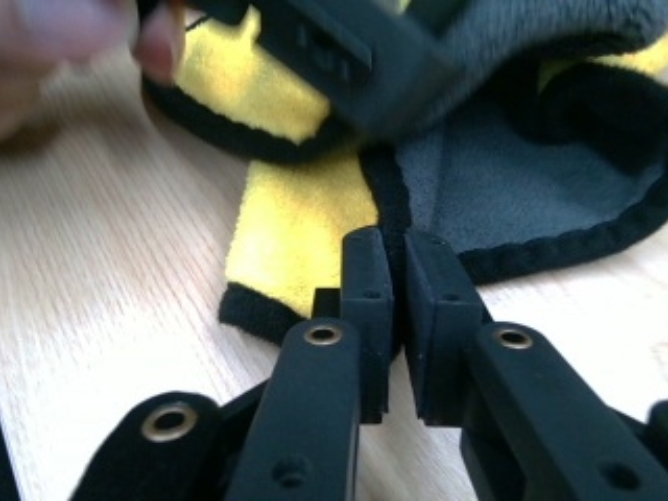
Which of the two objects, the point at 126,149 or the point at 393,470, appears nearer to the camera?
the point at 393,470

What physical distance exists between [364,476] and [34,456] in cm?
7.4

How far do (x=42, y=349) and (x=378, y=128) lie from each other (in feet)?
0.331

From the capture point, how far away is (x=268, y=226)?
128 millimetres

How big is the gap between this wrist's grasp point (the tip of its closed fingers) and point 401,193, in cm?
2.8

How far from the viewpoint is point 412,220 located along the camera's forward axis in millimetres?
116

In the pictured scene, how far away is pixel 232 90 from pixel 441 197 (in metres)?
0.080

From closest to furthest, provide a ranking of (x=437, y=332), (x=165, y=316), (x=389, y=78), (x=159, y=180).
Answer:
(x=437, y=332) → (x=389, y=78) → (x=165, y=316) → (x=159, y=180)

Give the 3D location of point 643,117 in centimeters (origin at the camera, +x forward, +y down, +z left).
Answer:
(12.6, -3.8, -8.9)

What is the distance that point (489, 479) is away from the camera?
0.061 meters

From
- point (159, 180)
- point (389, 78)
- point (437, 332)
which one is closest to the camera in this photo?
point (437, 332)

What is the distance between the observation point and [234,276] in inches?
4.78

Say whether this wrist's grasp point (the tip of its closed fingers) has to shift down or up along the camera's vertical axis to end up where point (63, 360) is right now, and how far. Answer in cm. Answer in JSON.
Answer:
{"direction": "down", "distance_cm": 2.1}

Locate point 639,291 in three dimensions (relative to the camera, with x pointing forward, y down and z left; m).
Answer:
(0.119, 0.011, -0.083)

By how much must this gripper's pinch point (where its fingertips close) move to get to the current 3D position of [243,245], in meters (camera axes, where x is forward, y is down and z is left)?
(0.014, -0.008, 0.039)

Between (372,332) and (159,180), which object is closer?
(372,332)

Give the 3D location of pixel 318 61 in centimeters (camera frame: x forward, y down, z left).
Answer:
(9.3, -3.9, 0.3)

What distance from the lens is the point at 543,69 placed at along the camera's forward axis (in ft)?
0.442

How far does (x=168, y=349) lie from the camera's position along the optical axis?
117mm

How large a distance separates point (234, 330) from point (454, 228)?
2.53 inches

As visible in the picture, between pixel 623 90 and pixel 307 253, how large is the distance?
0.100m

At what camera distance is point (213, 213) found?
141mm

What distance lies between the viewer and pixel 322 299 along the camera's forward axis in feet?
0.282

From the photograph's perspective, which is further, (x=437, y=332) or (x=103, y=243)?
(x=103, y=243)

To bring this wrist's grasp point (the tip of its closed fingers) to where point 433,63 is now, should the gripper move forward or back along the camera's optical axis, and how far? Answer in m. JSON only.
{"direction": "back", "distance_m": 0.019}

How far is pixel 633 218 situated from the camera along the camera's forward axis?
12.4 centimetres

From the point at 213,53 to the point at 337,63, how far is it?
0.294 feet
